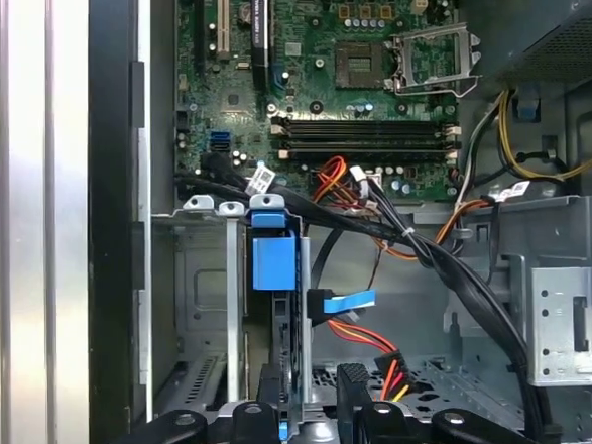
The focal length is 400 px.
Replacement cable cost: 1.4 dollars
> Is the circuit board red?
No, the circuit board is green.
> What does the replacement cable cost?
1.4 dollars
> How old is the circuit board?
The photo can't show how old the circuit board is.
> is the surface at column 497, row 320 behind the point at pixel column 272, row 262 depth-wise
Reply YES or NO.
YES
> How far is the point at pixel column 272, row 262 from the surface at column 585, row 5?
8.8 inches
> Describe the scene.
The view looks down into an open metal computer case with a green circuit board at the top. Bundles of black, orange, red and yellow wires run through it, and there are bright blue parts near the middle. Dark gripper parts show along the bottom edge.
